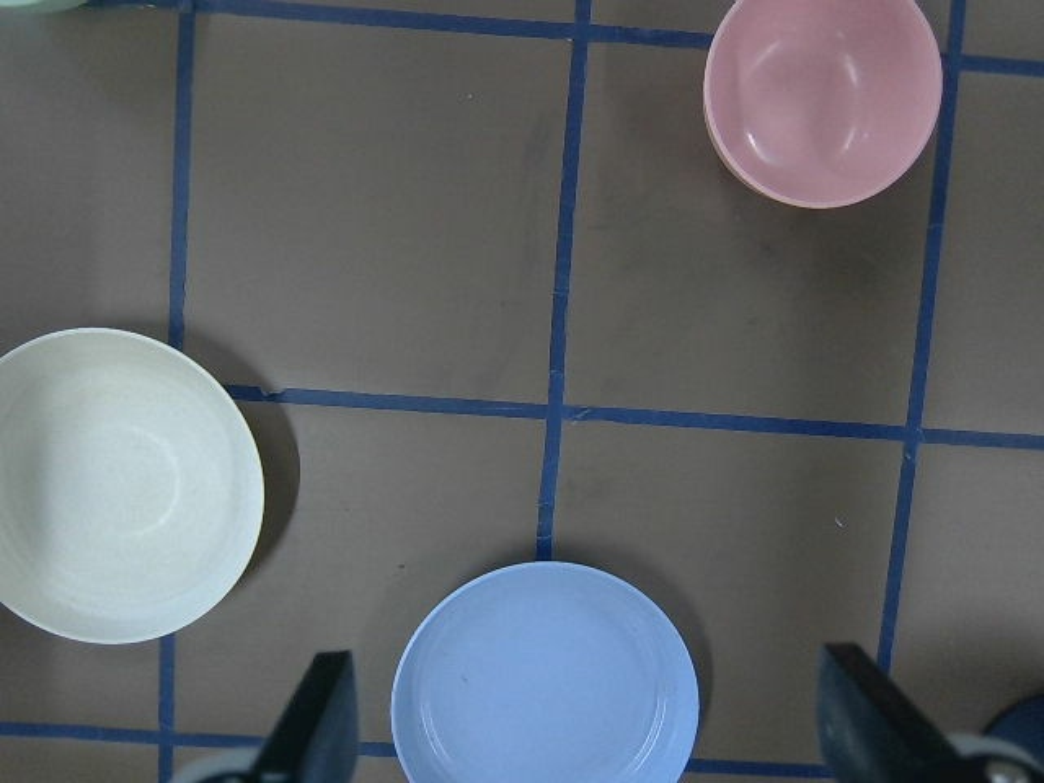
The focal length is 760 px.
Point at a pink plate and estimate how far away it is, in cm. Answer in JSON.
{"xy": [821, 88], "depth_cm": 47.4}
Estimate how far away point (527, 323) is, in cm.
49.3
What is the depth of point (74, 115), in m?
0.47
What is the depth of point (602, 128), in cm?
48.2
